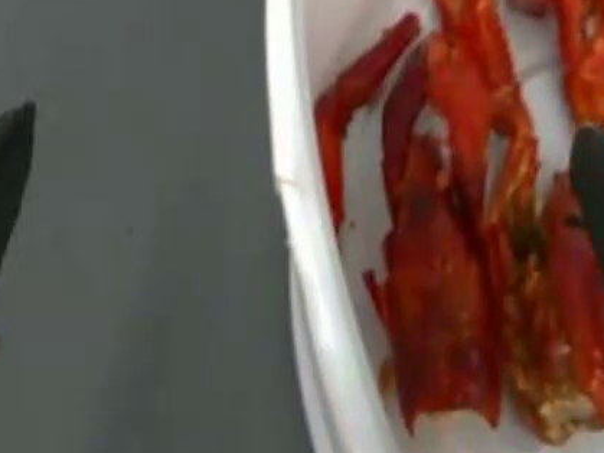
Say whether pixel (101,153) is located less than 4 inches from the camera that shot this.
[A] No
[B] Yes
A
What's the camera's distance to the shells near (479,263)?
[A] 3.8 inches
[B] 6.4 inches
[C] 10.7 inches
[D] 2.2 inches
B
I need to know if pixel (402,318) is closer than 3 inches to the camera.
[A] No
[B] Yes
A
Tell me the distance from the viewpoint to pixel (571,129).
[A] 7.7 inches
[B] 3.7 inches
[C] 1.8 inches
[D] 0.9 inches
A
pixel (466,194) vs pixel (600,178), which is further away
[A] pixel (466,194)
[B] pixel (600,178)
A
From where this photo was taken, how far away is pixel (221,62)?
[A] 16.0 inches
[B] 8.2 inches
B
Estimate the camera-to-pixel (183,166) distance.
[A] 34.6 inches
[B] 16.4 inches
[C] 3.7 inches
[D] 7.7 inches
D
